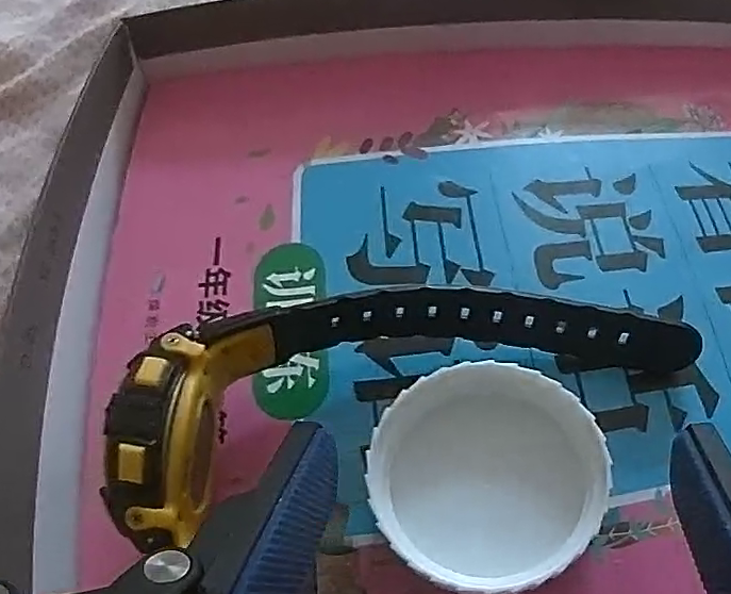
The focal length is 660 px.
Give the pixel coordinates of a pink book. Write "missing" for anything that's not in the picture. 200,171
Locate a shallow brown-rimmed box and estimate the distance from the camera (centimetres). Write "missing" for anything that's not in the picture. 488,2, 21 centimetres
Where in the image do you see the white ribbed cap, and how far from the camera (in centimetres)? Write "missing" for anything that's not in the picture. 488,480, 13 centimetres
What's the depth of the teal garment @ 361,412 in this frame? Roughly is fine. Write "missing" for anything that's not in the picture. missing
